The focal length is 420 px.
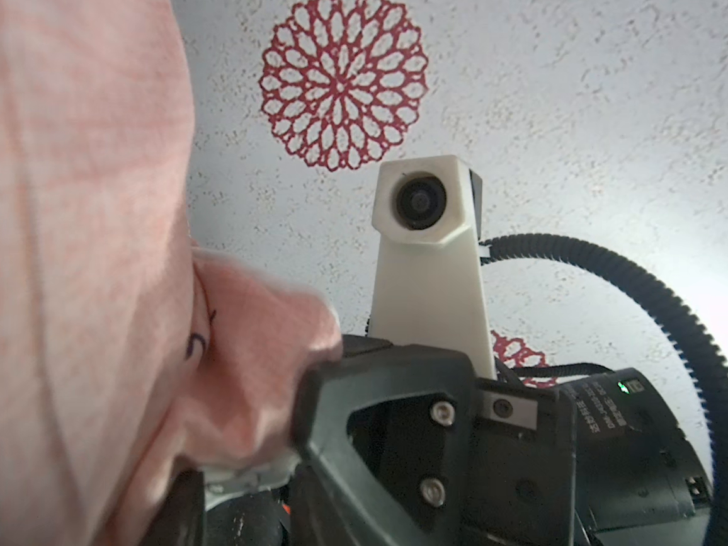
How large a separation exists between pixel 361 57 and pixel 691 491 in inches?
15.16

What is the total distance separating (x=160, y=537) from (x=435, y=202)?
0.448ft

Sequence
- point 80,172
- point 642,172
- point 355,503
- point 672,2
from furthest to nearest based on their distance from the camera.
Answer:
point 642,172 → point 672,2 → point 355,503 → point 80,172

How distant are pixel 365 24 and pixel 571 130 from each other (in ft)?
0.738

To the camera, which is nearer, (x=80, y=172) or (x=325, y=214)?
(x=80, y=172)

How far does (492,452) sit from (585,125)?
0.403m

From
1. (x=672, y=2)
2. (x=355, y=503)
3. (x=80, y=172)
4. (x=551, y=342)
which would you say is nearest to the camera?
(x=80, y=172)

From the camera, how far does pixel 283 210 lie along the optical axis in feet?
1.661

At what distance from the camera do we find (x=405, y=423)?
0.454 feet

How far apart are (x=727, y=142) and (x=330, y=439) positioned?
1.721ft

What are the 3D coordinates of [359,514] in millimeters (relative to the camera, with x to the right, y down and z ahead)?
(-2, 49, 97)

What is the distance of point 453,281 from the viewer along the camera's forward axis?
17.3cm

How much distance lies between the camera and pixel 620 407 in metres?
0.211

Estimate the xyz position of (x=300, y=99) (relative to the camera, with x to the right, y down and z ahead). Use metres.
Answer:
(-0.071, -0.177, 0.446)

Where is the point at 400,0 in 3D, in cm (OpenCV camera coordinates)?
(3.2, -24.3, 40.5)

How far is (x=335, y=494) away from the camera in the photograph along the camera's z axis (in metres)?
0.092

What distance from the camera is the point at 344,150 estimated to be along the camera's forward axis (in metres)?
0.473

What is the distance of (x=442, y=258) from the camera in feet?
0.573

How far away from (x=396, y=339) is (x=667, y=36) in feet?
1.345

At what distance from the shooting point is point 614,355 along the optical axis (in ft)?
1.961

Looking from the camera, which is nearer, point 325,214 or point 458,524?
point 458,524

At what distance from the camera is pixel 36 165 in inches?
1.56

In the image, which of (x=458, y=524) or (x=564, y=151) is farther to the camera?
(x=564, y=151)
